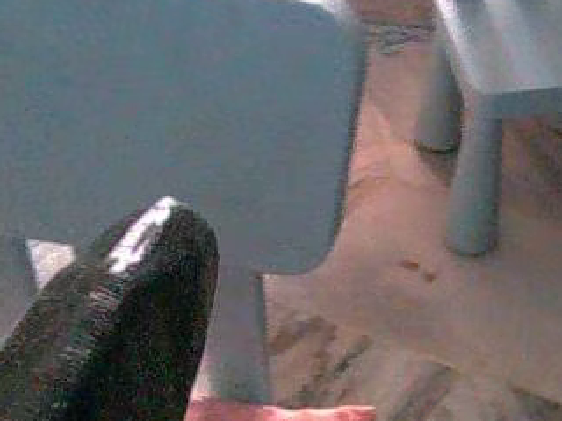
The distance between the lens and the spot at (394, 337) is 102.2 centimetres.
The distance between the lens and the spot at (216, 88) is 41.9 centimetres.
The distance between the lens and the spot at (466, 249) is 111.2 centimetres.
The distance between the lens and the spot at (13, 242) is 56.9 centimetres.
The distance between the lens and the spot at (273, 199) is 45.3 centimetres.
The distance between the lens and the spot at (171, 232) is 9.2 centimetres.
